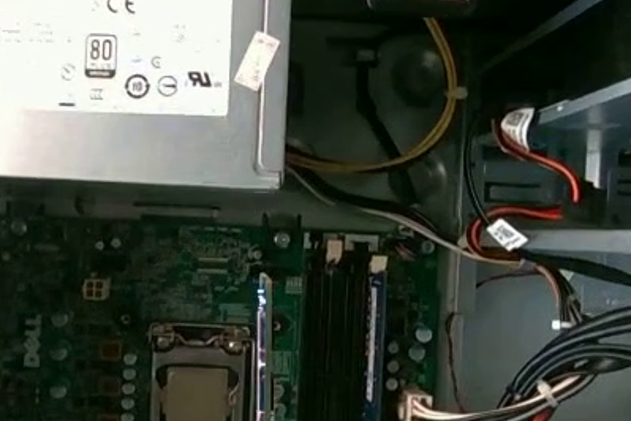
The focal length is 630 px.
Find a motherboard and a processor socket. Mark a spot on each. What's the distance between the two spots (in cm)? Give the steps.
Motherboard: pixel (132, 383), depth ≈ 31.2 cm
Processor socket: pixel (200, 360), depth ≈ 31.0 cm
Offset across the image ≈ 3.6 cm
Depth offset = 31.2 − 31.0 = 0.2 cm
Straight-line distance = √(offset across the image² + depth offset²) = √(3.6² + 0.2²) = 3.6 cm
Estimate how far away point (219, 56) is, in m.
0.171
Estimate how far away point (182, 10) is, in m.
0.171
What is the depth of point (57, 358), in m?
0.306
